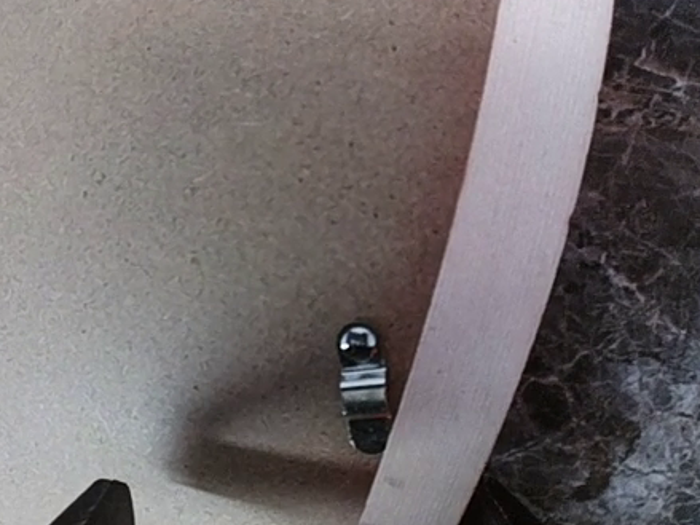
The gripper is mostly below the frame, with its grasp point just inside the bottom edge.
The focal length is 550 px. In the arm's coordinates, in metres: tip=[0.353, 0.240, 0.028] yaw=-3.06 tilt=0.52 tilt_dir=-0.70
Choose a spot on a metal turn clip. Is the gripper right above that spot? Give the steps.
Metal turn clip: at (364, 367)
Where the gripper would land: (314, 483)
Gap right in the picture ≈ 0.009 m
Gap up in the picture ≈ 0.025 m
Picture right, in the arm's axes = (cos(yaw), sin(yaw)) = (cos(-3.06), sin(-3.06)) = (-0.997, -0.082)
Picture up, in the arm's axes = (-sin(yaw), cos(yaw)) = (0.082, -0.997)
Move = gap right × picture right + gap up × picture up = 0.009 × (-0.997, -0.082) + 0.025 × (0.082, -0.997) = (-0.007, -0.026) m
Goal = tip + move = (0.353, 0.240) + (-0.007, -0.026) = (0.346, 0.214) m
Length of the move = √((-0.007)² + (-0.026)²) = 0.027 m
Lined up (within 0.02 m)? 0.027 ≥ 0.02, so no
